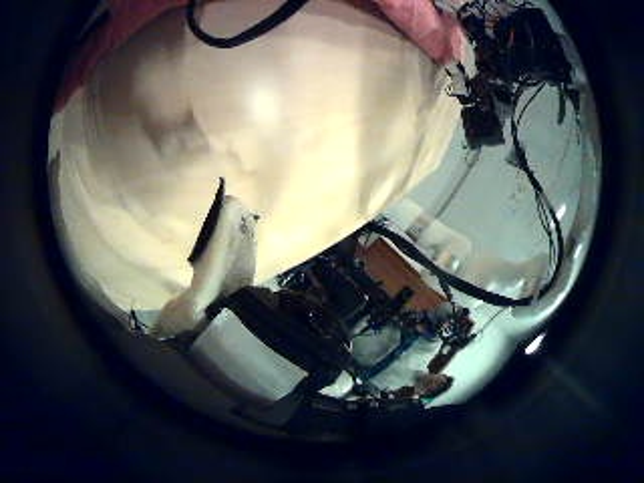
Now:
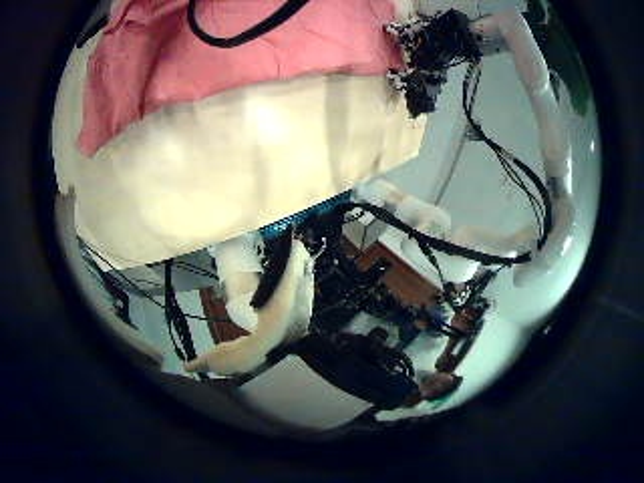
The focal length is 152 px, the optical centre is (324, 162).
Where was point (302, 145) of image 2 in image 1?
[349, 189]
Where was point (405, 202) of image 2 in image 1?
[431, 229]
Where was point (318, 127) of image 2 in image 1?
[370, 166]
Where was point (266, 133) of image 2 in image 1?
[310, 187]
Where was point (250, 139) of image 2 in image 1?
[288, 199]
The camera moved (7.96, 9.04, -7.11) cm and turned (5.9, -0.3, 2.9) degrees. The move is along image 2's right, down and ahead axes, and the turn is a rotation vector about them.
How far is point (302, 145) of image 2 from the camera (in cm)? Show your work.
In image 1: (349, 189)
Lens distortion: small
Corrected for the turn = (349, 189) rotated by (-5.9, 0.3, -2.9) degrees = (352, 204)
Shift in y = 204 - 145 = 59 px
Pixels from centre = 204 - 162 = 42 px
Depth = (focal length · move down - pixels from centre · move ahead) / shift = (152 · 9.04 - 42 · (-7.11)) / 59 = (1374.08 - (-298.62)) / 59 = 1672.7 / 59 = 28.4 cm
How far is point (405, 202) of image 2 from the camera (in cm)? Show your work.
In image 1: (431, 229)
Lens distortion: too large to triangulate
Depth by eye ≈ 39.9 cm
